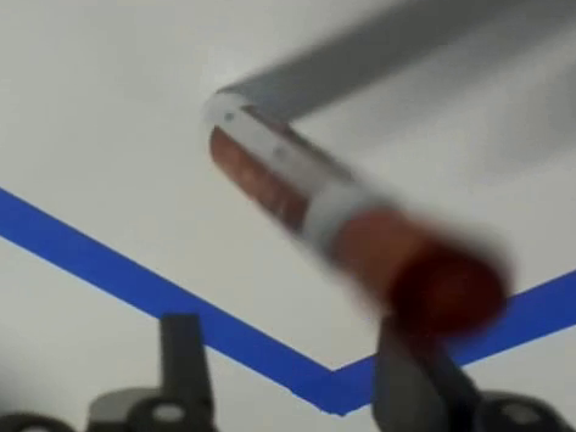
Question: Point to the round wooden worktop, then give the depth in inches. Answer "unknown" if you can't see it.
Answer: unknown

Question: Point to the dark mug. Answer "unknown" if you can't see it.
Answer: unknown

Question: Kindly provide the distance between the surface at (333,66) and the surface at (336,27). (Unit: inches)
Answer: ~0.5 in.

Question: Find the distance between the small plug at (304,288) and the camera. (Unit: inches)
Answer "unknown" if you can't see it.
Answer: unknown

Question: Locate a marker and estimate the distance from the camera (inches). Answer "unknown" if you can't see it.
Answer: (281,166), 7.4 in

